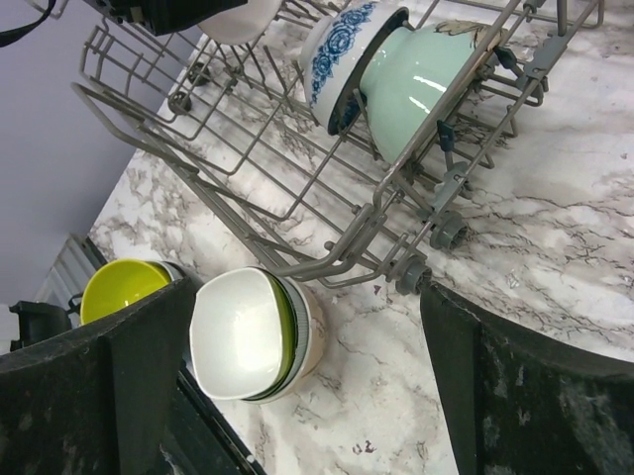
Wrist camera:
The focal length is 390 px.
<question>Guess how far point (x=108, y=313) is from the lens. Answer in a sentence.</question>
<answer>The z-distance from the camera to point (x=108, y=313) is 426 millimeters.</answer>
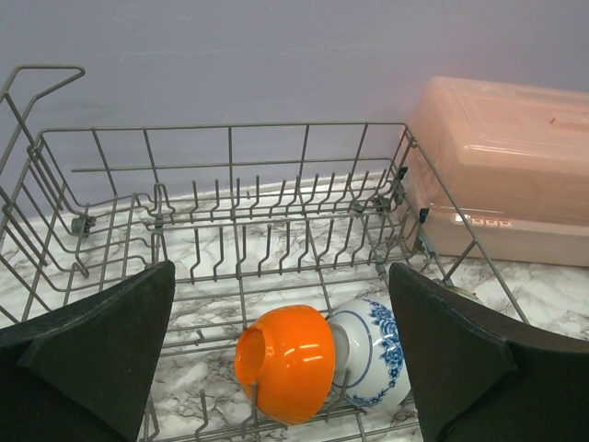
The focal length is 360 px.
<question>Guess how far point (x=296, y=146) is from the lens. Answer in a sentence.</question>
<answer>The z-distance from the camera to point (x=296, y=146) is 598 millimeters.</answer>
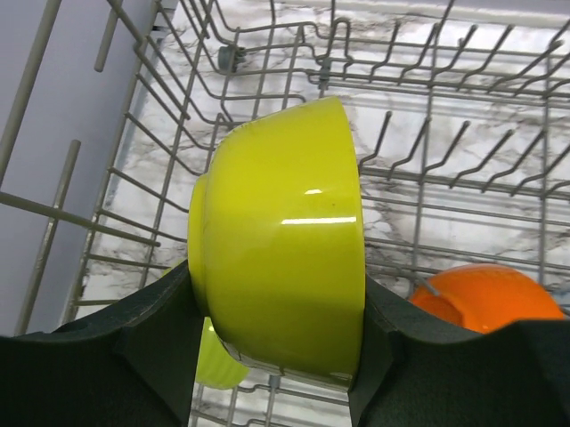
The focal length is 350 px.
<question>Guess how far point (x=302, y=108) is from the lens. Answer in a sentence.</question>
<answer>The z-distance from the camera to point (x=302, y=108) is 116 millimeters.</answer>
